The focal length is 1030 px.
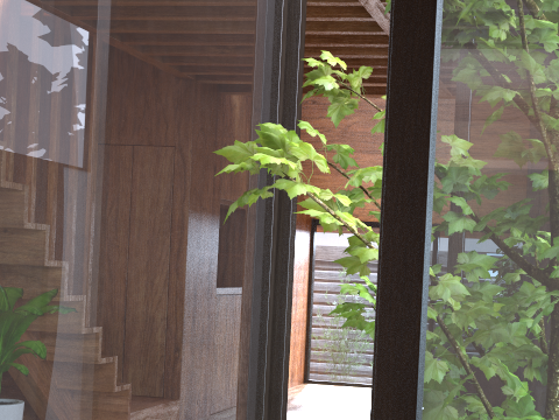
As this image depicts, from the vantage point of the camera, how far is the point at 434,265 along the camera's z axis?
108cm

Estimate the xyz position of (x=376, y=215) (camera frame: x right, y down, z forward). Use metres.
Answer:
(0.21, 0.01, 2.26)

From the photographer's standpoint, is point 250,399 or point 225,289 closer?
point 225,289

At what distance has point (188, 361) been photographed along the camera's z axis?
2.69 m

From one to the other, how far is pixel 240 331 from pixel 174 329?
0.49 m

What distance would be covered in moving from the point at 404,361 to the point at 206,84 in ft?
5.90

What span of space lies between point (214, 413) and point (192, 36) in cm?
102

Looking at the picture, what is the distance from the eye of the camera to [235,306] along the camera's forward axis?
119 inches

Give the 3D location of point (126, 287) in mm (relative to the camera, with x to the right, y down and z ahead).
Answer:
(-337, 174, 2342)

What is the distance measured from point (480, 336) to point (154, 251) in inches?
59.4

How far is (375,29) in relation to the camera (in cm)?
528

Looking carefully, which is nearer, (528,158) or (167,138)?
(528,158)

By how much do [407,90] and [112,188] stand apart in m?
1.29

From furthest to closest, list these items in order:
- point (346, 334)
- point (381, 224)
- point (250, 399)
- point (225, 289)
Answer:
point (346, 334) → point (250, 399) → point (225, 289) → point (381, 224)

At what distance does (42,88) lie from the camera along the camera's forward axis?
6.55ft

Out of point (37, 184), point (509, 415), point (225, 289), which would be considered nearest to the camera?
point (509, 415)

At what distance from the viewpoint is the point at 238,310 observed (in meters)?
3.04

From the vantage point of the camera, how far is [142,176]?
2411 millimetres

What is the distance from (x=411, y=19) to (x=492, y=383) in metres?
0.39

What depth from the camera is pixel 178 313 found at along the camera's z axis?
103 inches

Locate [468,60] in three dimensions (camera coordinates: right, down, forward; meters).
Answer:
(0.20, -0.16, 1.08)

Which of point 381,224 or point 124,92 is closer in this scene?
point 381,224

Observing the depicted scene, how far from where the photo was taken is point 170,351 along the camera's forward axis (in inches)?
102
